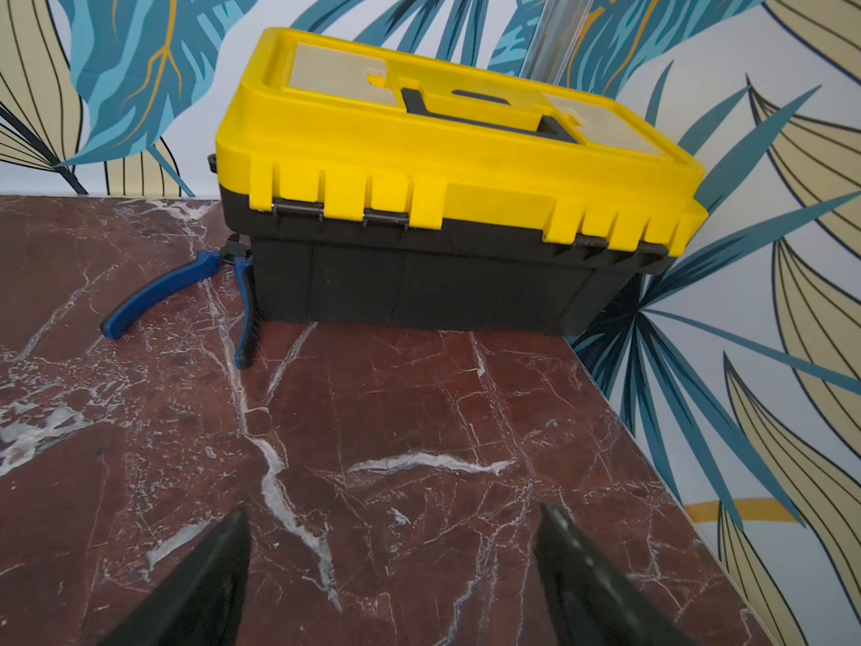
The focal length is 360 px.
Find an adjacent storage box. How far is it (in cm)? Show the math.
Location: (435, 194)
Edges: (216, 161), (675, 257)
Apparent size = sqrt((675 - 216)^2 + (257 - 161)^2) = 469 px
Real size ≈ 32.9 cm
Distance from the camera = focal length * real size / apparent size = 360 * 32.9 / 469 = 25.3 cm
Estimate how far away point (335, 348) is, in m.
0.33
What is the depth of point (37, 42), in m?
0.33
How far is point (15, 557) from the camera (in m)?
0.19
